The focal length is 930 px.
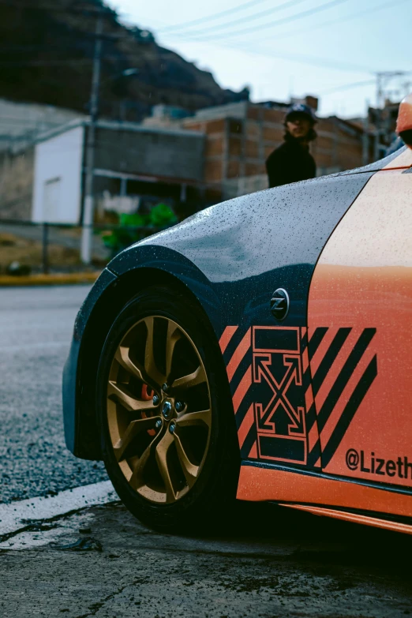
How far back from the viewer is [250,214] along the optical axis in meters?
3.01

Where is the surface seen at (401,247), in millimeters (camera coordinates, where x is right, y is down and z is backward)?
(505, -159, -2408)

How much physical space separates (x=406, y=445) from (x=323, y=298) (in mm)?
470

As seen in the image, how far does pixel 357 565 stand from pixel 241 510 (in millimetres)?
463

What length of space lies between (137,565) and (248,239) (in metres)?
1.05

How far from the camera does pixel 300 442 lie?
8.69 ft

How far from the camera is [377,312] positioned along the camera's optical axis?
2404 millimetres

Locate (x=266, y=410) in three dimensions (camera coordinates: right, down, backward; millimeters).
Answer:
(178, 300, -2740)

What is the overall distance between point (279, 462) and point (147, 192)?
53.6 metres

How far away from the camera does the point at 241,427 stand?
2.82 m

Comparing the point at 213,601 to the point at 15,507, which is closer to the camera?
the point at 213,601

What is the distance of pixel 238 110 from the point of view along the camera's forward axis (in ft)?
197

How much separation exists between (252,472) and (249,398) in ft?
0.72

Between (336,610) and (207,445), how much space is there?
70 cm

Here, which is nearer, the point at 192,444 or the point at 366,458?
the point at 366,458

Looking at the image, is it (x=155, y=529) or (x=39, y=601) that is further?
(x=155, y=529)

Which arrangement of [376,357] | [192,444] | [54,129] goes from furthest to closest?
1. [54,129]
2. [192,444]
3. [376,357]

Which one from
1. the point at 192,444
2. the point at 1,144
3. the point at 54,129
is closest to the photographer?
the point at 192,444

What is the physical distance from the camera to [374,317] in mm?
2410

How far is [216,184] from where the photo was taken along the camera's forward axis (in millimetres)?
58094

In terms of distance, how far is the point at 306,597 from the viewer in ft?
8.13

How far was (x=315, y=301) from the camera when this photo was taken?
8.50ft

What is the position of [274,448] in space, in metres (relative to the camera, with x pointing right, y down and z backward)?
(0.20, 0.41, -2.72)
